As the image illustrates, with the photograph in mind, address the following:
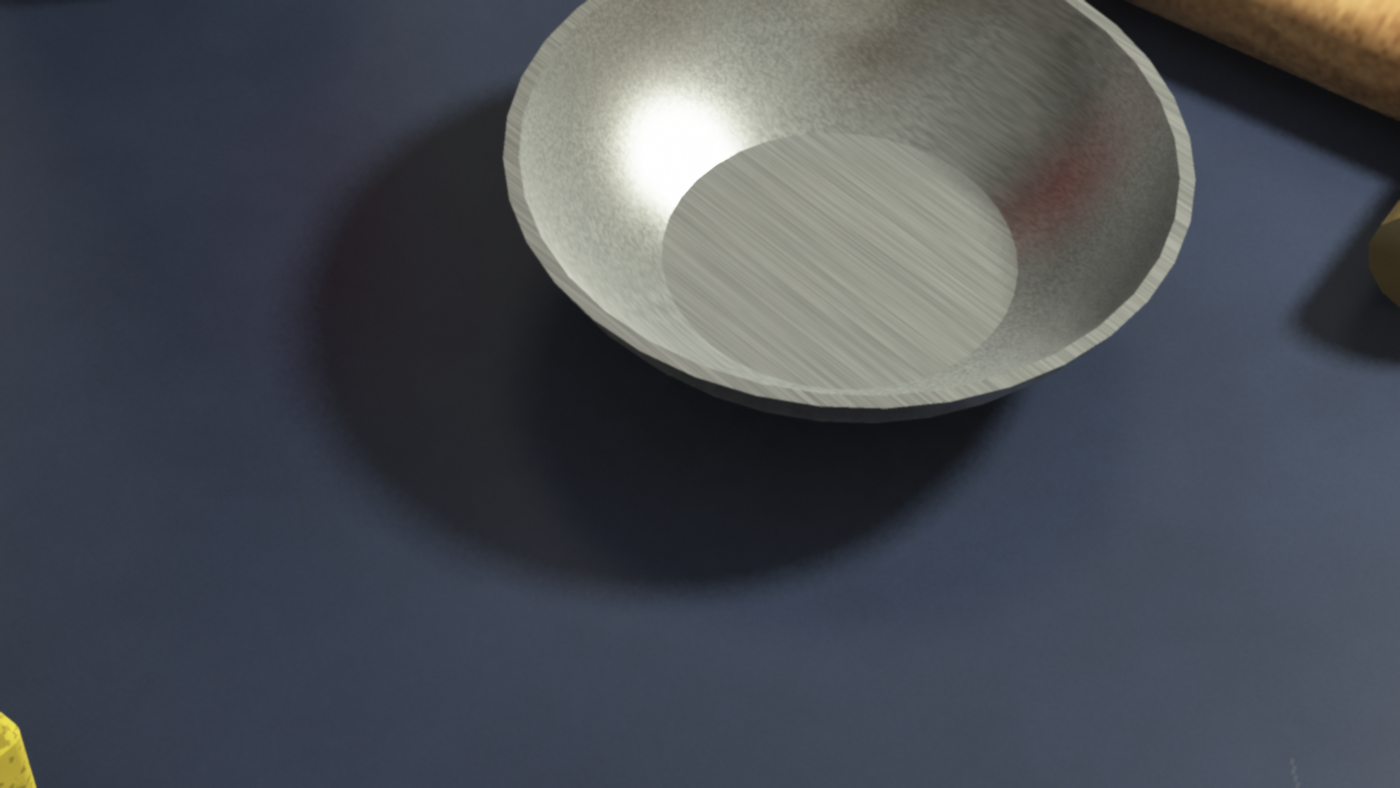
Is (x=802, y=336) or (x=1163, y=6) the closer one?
(x=802, y=336)

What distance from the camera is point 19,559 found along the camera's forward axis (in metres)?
0.506

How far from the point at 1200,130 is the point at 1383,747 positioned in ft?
0.520

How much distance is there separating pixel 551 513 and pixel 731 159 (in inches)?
3.88

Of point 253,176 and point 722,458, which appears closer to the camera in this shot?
point 722,458

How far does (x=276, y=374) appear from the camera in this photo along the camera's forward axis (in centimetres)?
53.7

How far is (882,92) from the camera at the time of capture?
58.0 centimetres

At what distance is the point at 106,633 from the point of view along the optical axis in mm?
495

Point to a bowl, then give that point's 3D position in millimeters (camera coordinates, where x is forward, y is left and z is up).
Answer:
(850, 192), at (568, -31, 42)

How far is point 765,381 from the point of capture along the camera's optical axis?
1.739 feet

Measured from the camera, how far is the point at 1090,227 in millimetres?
549

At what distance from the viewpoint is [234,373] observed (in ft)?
1.762

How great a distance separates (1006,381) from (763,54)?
0.386 feet

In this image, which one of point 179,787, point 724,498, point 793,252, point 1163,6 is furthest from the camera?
point 1163,6

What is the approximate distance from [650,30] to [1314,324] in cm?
14.8

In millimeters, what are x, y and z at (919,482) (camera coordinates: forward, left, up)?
(522, -42, -17)

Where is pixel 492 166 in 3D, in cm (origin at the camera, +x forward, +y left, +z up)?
(57.7, 4.4, 4.8)

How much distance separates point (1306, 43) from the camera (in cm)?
58.3
